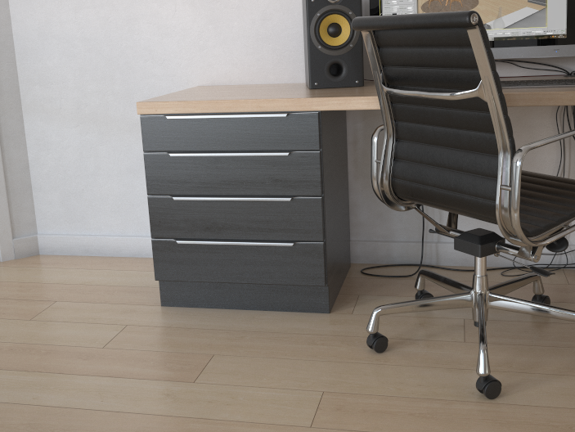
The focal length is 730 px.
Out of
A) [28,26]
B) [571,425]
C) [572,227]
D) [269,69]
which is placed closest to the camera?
[571,425]

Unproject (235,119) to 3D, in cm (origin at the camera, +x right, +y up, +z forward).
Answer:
(-17, 32, 237)

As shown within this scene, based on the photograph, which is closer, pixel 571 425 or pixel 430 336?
pixel 571 425

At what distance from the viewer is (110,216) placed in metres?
3.24

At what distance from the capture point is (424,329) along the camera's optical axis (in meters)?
2.36

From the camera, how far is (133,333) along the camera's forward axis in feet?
8.02

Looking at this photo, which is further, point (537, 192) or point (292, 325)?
point (292, 325)

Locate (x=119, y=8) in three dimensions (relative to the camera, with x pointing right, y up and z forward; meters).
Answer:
(-0.70, 0.86, 2.98)

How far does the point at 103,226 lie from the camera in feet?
10.7

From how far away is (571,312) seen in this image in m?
2.06

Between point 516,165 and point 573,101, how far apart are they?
507 millimetres

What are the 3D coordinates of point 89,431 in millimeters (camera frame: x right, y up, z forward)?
(-500, -543, 1867)

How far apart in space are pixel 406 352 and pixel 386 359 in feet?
0.25

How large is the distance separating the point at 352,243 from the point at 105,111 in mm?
1200

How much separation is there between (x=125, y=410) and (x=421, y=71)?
3.96 feet

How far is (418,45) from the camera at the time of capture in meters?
1.91

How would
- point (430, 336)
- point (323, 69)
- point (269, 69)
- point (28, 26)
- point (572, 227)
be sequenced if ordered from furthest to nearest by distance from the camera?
point (28, 26) → point (269, 69) → point (323, 69) → point (430, 336) → point (572, 227)

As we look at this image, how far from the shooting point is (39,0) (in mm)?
3052

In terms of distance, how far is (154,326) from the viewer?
2494mm

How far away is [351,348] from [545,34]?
4.21 feet

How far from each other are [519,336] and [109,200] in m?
1.84

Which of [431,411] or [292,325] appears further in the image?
[292,325]

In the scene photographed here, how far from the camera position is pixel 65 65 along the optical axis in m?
3.10
